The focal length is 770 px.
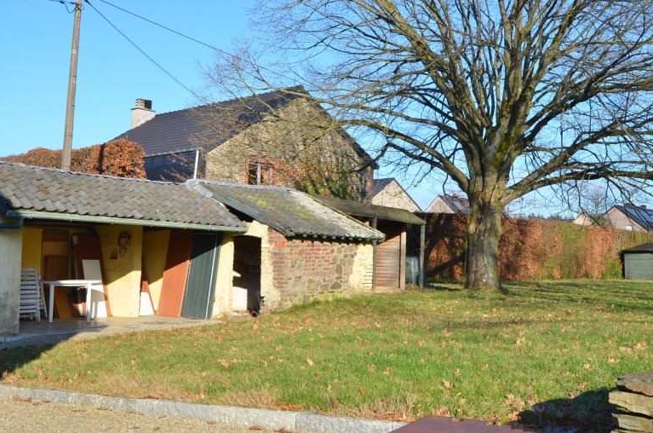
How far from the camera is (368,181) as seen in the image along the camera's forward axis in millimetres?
33066

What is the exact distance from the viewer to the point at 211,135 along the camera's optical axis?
25645mm

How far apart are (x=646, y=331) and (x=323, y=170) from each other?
1661 centimetres

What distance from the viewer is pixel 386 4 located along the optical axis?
67.2ft

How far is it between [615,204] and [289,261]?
844 cm

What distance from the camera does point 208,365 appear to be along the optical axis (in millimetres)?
10052

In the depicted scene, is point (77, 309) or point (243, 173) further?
point (243, 173)

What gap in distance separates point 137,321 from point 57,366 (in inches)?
233

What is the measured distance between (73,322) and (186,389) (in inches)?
335

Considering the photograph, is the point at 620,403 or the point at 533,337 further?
the point at 533,337

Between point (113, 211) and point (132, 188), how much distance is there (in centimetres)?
227

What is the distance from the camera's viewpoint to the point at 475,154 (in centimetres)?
2119

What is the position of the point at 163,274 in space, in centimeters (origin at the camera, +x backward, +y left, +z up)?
(-1833, 383, -136)

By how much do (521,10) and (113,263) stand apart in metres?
11.9

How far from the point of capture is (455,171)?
21697mm

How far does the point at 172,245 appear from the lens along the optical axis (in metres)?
18.2

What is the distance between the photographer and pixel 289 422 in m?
7.14

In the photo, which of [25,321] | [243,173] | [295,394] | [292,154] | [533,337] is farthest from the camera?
[243,173]

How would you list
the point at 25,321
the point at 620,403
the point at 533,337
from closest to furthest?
the point at 620,403 < the point at 533,337 < the point at 25,321

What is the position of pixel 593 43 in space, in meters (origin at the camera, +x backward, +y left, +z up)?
(-17.68, -6.25, 4.04)

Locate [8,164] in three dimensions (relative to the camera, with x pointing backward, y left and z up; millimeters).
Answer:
(-15435, 6328, 1050)

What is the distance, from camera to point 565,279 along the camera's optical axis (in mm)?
33976

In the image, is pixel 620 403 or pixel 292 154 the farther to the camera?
pixel 292 154
